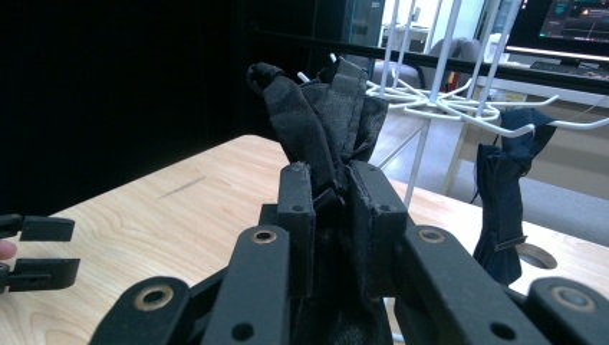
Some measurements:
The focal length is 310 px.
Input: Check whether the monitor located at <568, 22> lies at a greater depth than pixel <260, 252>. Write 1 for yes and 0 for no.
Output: 1
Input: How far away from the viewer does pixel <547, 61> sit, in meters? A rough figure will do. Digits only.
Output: 1.5
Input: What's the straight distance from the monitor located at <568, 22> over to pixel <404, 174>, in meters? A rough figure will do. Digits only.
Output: 1.1
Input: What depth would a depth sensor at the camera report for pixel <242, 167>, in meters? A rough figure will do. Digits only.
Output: 0.6
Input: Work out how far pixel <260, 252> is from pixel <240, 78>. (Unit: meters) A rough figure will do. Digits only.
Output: 1.5
